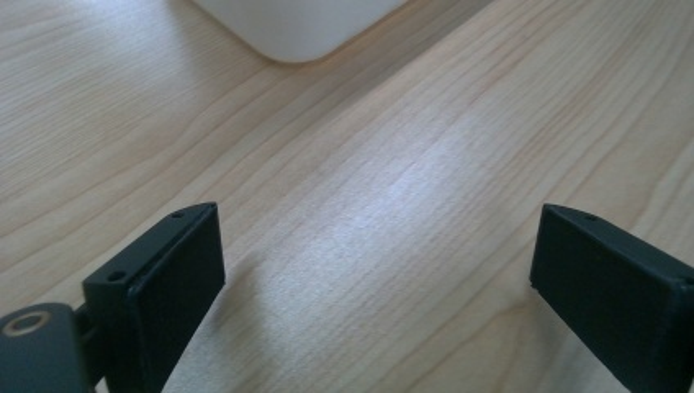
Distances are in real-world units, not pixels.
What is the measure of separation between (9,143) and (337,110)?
0.429ft

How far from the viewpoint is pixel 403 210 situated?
121 mm

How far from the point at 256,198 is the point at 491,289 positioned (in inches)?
3.24

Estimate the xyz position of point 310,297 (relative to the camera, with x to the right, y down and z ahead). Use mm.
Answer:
(-11, 31, 108)

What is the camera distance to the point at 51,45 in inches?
6.54

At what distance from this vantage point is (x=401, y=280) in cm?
11.0

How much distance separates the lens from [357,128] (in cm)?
13.8

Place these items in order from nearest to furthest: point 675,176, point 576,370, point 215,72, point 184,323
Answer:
1. point 184,323
2. point 576,370
3. point 675,176
4. point 215,72

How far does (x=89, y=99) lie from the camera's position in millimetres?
150

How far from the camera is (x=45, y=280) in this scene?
0.113 metres

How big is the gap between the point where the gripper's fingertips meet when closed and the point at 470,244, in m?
0.031

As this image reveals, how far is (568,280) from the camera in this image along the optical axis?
7.9 centimetres

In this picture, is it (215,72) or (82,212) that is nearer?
(82,212)

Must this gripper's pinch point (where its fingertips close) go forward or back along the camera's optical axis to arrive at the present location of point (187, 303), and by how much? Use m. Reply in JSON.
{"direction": "back", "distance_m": 0.038}

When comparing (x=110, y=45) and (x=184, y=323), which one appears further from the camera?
(x=110, y=45)

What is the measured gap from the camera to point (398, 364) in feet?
0.324

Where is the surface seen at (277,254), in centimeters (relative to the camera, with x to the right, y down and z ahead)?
(-2.3, 1.9, 11.5)

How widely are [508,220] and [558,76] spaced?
7.4 centimetres

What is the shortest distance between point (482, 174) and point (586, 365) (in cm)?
6.5

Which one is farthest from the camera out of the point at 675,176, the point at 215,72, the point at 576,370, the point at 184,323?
the point at 215,72

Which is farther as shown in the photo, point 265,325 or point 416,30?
point 416,30

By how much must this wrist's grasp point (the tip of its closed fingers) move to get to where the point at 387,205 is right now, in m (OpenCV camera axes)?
(0.004, -0.004, 0.009)

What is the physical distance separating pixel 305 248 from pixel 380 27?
0.112m

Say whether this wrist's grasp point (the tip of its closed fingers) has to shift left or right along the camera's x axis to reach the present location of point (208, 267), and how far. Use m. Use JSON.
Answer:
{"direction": "left", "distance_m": 0.042}

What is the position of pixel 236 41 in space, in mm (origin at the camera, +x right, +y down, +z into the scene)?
(-51, -72, 163)

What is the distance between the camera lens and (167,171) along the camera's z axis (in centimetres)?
13.1
